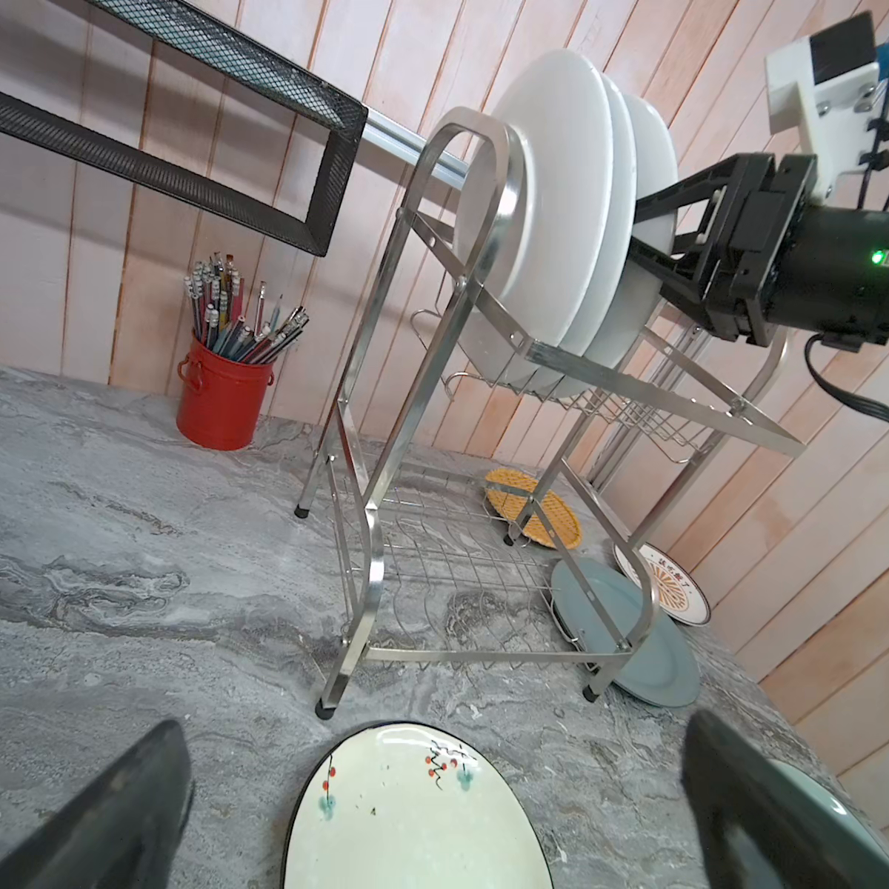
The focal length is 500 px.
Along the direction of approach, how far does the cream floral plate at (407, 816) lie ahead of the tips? 0.160 m
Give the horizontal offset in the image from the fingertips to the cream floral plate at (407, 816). Left: 0.017 m
